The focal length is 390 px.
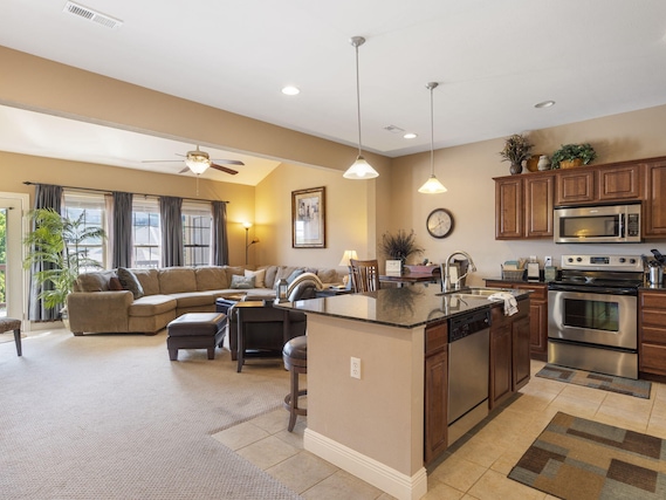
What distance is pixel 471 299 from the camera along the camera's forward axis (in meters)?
3.03

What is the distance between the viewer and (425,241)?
6073mm

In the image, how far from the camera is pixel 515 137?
498cm

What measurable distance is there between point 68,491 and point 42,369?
2.71 metres

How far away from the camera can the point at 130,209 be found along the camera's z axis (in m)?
7.04

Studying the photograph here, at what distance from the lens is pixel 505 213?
4984mm

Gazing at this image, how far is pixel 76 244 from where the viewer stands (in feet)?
21.0

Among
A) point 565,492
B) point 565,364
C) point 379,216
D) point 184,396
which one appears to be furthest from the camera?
point 379,216

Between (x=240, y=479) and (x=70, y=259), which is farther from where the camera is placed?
(x=70, y=259)

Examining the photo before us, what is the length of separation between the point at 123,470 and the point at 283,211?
6.39m

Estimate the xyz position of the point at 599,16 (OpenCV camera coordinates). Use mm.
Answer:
(1730, -1511, 2524)

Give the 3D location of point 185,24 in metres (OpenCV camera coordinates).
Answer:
(-0.97, -1.49, 2.57)

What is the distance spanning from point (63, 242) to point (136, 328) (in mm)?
1818

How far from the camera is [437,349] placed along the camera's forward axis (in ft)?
7.44

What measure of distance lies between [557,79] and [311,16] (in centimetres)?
235

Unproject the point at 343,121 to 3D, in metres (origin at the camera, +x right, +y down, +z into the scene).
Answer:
(0.12, -1.52, 4.57)

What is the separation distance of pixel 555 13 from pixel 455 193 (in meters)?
3.31

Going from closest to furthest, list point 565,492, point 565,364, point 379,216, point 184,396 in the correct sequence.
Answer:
1. point 565,492
2. point 184,396
3. point 565,364
4. point 379,216

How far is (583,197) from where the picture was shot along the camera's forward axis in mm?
4399

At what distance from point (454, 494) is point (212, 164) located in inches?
214

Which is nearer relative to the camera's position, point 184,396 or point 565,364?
point 184,396

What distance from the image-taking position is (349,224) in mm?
6996

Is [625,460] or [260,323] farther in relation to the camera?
[260,323]
